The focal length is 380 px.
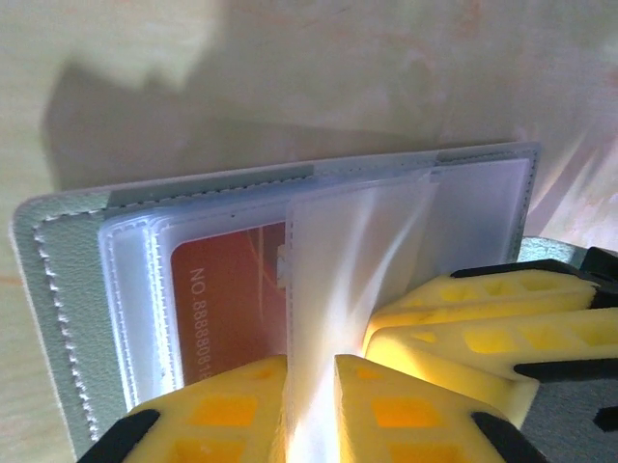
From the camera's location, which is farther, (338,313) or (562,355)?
(338,313)

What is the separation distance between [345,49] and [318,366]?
82mm

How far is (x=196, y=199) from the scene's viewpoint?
0.244 ft

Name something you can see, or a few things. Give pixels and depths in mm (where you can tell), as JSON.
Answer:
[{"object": "card holder", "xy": [58, 289], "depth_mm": 69}, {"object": "red card", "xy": [227, 289], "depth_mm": 79}, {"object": "upright clear sleeve leaf", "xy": [338, 269]}]

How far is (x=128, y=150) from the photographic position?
0.226 feet

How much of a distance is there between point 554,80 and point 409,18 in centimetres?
8.2

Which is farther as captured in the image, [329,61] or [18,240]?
[329,61]

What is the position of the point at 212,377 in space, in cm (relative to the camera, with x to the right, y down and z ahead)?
(-2.0, 3.0, 7.7)

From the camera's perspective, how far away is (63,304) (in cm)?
7.0

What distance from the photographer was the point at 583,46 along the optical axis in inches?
5.67

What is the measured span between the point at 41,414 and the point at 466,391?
0.287 feet

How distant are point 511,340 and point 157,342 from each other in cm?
7.9

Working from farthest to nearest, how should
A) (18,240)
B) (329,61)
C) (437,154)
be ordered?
1. (437,154)
2. (329,61)
3. (18,240)

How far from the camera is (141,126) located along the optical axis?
69mm

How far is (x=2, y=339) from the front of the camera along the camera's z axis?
67 mm

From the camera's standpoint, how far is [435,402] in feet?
0.222

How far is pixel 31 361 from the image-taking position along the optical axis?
0.071 metres

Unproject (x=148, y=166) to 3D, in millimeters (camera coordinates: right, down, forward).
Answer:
(-30, -12, 72)
